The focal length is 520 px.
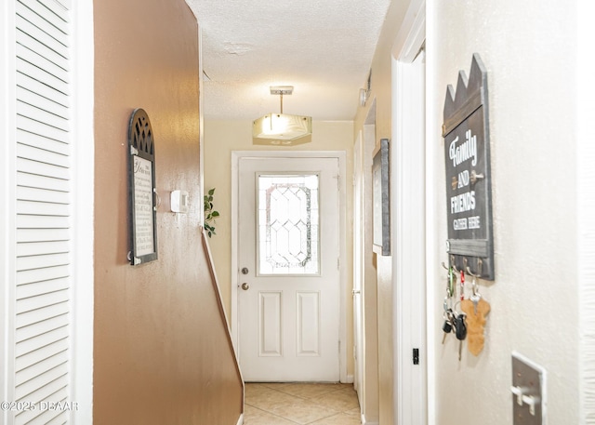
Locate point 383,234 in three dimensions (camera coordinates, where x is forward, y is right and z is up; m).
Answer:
(2.42, 0.40, -0.10)

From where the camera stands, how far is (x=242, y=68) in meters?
3.22

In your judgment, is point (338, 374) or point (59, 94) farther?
point (338, 374)

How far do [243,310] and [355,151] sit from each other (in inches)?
68.8

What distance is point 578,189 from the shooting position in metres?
0.65

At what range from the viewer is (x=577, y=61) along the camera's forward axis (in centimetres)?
65

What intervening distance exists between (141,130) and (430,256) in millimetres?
969

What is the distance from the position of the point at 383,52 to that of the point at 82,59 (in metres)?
1.62

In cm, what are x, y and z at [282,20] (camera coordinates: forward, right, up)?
(249, -7, 92)

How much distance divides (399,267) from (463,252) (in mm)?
993

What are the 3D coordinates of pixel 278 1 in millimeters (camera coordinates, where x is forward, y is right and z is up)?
(2268, -83, 921)

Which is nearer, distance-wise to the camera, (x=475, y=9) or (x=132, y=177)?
(x=475, y=9)

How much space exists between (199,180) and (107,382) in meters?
1.38

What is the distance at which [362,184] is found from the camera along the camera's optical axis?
155 inches

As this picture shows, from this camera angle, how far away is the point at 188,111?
7.84ft

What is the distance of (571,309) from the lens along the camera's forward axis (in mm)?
667

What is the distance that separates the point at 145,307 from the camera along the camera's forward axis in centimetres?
170

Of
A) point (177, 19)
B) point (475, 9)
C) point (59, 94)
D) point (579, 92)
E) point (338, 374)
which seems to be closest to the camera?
point (579, 92)

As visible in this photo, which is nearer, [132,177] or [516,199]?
[516,199]

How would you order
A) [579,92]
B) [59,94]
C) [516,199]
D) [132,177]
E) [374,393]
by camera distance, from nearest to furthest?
[579,92] → [516,199] → [59,94] → [132,177] → [374,393]

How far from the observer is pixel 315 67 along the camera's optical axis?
3.23 meters

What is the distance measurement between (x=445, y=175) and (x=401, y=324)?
102cm

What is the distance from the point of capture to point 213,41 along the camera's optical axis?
2762 mm
